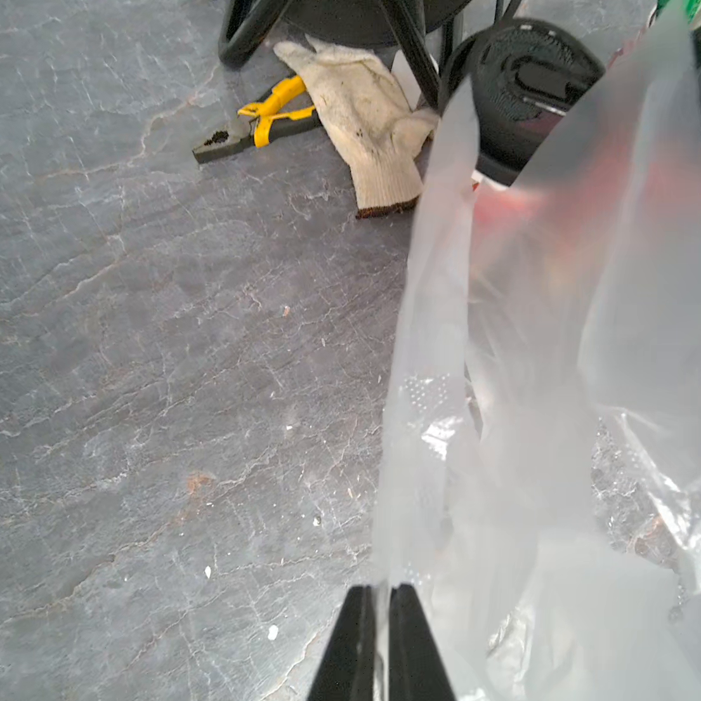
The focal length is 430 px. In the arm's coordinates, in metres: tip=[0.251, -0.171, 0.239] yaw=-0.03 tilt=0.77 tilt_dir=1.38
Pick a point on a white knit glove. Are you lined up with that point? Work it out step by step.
White knit glove: at (375, 131)
Spot straight below the gripper: (331, 537)
Error right in the picture ≈ 0.032 m
Error up in the picture ≈ 0.328 m
Picture right, in the arm's axes = (cos(yaw), sin(yaw)) = (cos(-0.03), sin(-0.03)) = (1.000, -0.030)
Picture up, in the arm's axes = (-sin(yaw), cos(yaw)) = (0.030, 1.000)
Move = error right × picture right + error up × picture up = 0.032 × (1.000, -0.030) + 0.328 × (0.030, 1.000) = (0.042, 0.327) m
New position = tip + move = (0.251, -0.171) + (0.042, 0.327) = (0.293, 0.156) m
Distance to move = √(0.042² + 0.327²) = 0.330 m
Lined up (within 0.02 m)? 0.330 ≥ 0.02, so no
